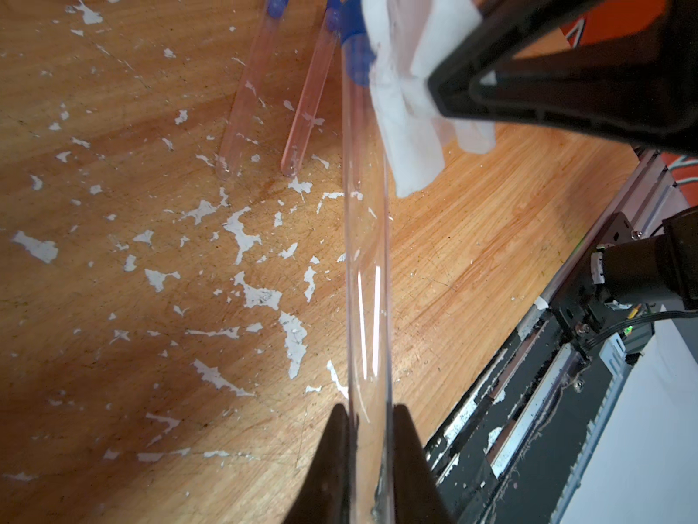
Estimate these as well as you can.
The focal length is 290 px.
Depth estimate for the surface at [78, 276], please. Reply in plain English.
The surface at [78, 276] has a depth from the camera of 16.7 centimeters.
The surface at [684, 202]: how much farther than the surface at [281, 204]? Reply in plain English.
The surface at [684, 202] is farther from the camera than the surface at [281, 204] by 23.0 centimeters.
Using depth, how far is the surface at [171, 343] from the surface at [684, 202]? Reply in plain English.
The 3D distance between the surface at [171, 343] and the surface at [684, 202] comes to 72.8 centimeters.
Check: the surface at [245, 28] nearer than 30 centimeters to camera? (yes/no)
Yes
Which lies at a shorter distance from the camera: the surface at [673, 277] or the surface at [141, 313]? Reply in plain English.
Looking at the surface at [673, 277] and the surface at [141, 313], what sits nearer the lens is the surface at [141, 313].
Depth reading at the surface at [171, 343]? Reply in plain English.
As far as I can tell, the surface at [171, 343] is 17.4 centimeters from the camera.
